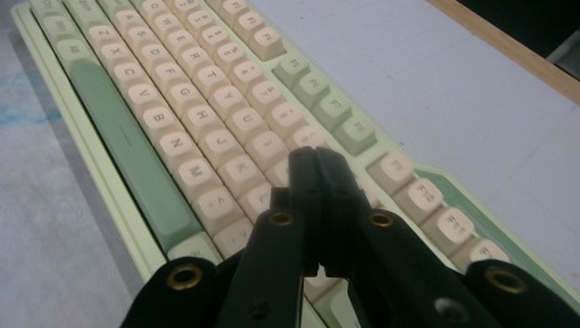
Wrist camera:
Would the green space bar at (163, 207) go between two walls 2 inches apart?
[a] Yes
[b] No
a
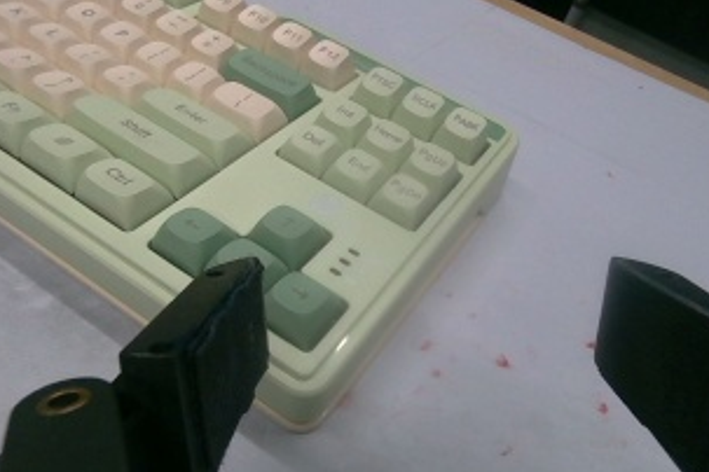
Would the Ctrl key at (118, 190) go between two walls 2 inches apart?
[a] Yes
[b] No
a
